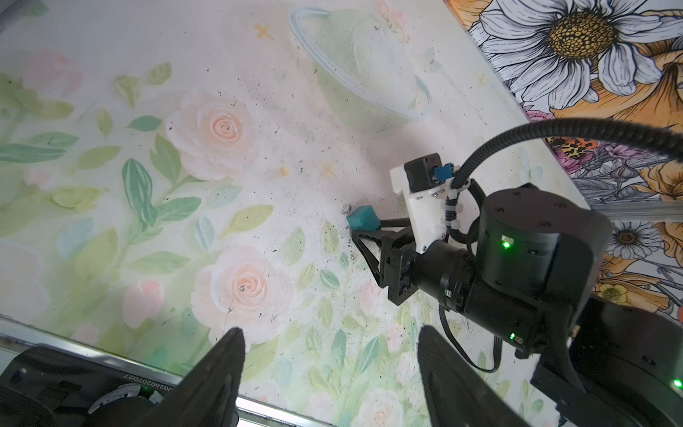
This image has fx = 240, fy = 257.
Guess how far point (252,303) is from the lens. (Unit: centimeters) In this image, the depth of point (252,303) is roughly 28.5 centimeters.
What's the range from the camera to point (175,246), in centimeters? Point (175,246) is at a depth of 25.5 centimeters.
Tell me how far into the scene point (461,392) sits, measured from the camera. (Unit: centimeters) From where the picture was taken, point (461,392) is about 6.7 centimeters away.
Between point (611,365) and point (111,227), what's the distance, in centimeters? A string stretched from point (611,365) to point (111,227) would measure 40.7 centimeters.
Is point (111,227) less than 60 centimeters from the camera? Yes
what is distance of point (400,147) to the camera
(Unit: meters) Point (400,147) is at a depth of 0.404 meters.
